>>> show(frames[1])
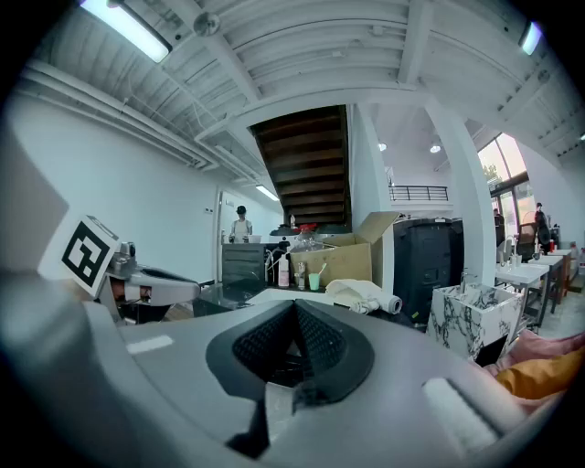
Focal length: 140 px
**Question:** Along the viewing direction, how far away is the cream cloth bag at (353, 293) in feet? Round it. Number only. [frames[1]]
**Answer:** 2

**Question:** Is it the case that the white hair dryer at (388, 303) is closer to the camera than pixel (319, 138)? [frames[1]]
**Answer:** Yes

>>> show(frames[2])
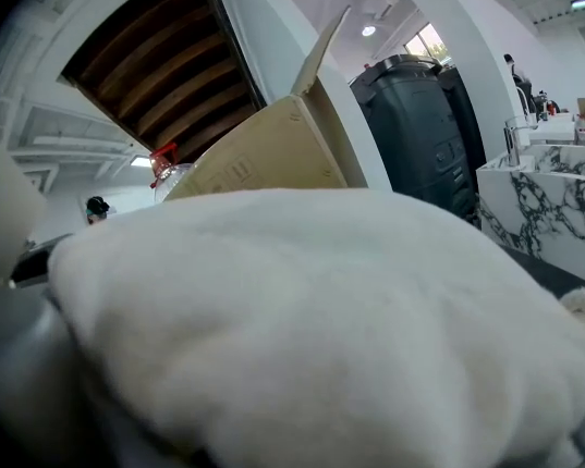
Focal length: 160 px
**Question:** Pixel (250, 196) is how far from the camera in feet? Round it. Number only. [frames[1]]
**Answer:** 12

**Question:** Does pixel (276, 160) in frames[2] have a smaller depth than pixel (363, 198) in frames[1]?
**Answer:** Yes

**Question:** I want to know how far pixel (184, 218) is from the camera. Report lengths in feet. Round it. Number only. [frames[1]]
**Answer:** 7

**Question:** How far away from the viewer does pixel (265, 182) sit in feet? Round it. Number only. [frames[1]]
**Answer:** 11

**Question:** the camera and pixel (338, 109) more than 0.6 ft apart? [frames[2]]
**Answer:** Yes

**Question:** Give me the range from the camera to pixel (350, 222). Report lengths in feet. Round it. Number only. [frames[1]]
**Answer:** 9

